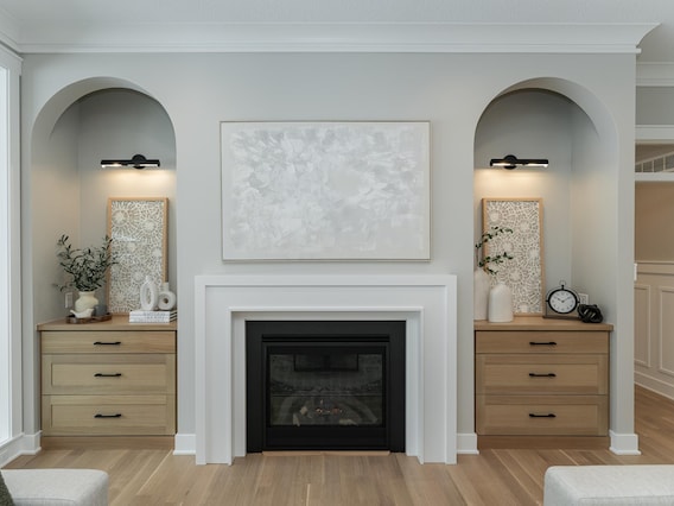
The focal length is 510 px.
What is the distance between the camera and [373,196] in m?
3.32

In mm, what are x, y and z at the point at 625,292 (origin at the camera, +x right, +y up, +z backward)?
(1901, -262, -3409)

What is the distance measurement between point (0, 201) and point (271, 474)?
239 cm

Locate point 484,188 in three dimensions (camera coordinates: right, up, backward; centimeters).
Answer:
(112, 49, -389)

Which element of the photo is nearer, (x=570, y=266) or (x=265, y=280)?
(x=265, y=280)

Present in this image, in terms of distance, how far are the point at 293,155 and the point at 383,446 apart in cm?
200

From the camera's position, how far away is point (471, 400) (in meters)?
3.38

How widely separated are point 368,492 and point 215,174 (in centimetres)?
213

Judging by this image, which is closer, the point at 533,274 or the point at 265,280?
the point at 265,280

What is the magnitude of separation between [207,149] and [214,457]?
1979mm

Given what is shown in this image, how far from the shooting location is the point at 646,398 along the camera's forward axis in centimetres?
465

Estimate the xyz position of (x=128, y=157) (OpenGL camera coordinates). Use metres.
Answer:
(-1.57, 0.72, -3.78)

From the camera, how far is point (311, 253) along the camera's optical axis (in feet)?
10.8

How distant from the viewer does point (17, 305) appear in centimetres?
320

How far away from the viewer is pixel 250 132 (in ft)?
10.8

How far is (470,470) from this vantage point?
311 centimetres

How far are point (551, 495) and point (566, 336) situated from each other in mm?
1674

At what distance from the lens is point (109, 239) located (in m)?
3.73

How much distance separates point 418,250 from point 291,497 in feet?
5.44

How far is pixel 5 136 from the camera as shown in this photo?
313 cm

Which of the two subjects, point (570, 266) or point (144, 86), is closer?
point (144, 86)
